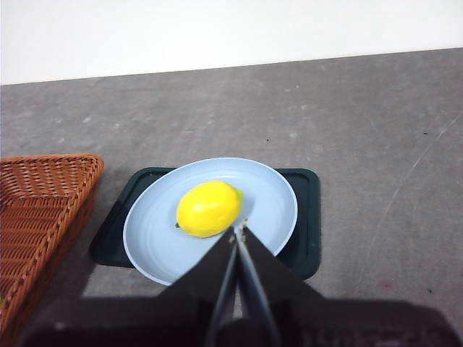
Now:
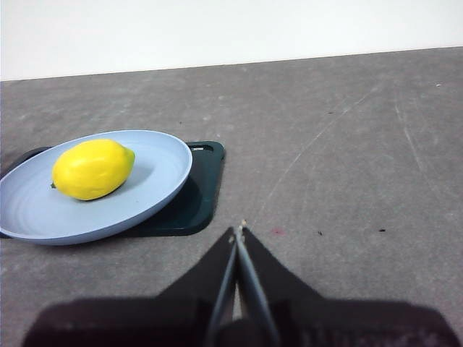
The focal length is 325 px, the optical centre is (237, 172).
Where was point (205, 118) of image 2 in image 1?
[291, 135]
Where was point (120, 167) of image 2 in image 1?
[233, 210]
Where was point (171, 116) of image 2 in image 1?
[256, 131]
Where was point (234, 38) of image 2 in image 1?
[313, 34]
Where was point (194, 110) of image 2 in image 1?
[279, 124]
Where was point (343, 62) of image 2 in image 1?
[433, 60]
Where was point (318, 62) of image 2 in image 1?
[404, 59]
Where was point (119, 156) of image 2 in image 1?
[233, 200]
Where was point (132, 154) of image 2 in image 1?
[241, 195]
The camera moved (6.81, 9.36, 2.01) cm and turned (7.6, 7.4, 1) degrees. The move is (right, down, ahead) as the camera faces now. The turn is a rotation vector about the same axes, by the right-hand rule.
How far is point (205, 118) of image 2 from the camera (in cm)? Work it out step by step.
Match in image 1: (291, 135)
Lens distortion: small
Without the rotation = (291, 135) rotated by (-7.6, -7.4, -1) degrees = (248, 178)
Parallax in y = 178 − 118 = 60 px
Pixels from centre = 178 − 172 = 6 px
Depth = (focal length × move down − pixels from centre × move ahead) ÷ parallax = (325 × 9.36 − 6 × 2.01) ÷ 60 = (3042 − 12.06) ÷ 60 = 3029.94 ÷ 60 = 50.5 cm
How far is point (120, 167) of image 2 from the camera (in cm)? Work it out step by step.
Match in image 1: (233, 210)
Lens distortion: small
Without the rotation = (233, 210) rotated by (-7.6, -7.4, -1) degrees = (191, 256)
Parallax in y = 256 − 167 = 89 px
Pixels from centre = 256 − 172 = 84 px
Depth = (focal length × move down − pixels from centre × move ahead) ÷ parallax = (325 × 9.36 − 84 × 2.01) ÷ 89 = (3042 − 168.84) ÷ 89 = 2873.16 ÷ 89 = 32.3 cm
